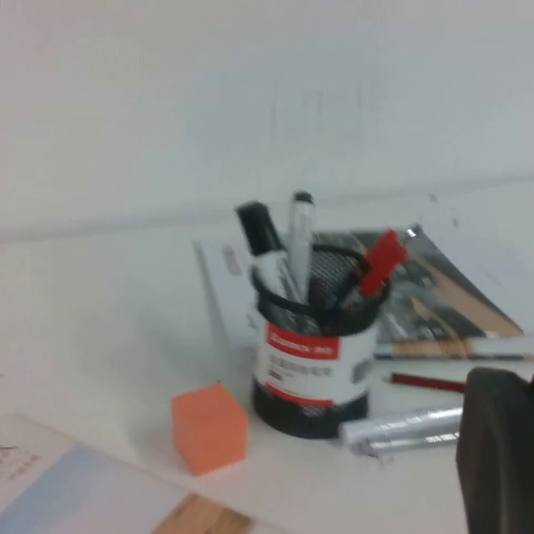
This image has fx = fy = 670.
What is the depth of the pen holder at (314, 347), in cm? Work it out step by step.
Real size: about 13.3 cm
Edges: (320, 245), (320, 437)
Size in the image = 437 - 245 = 192 px
Depth = focal length * real size / size in the image = 670 * 13.3 / 192 = 46.4 cm
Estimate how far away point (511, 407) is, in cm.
9.5
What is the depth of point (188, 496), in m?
0.413
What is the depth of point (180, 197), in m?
0.733
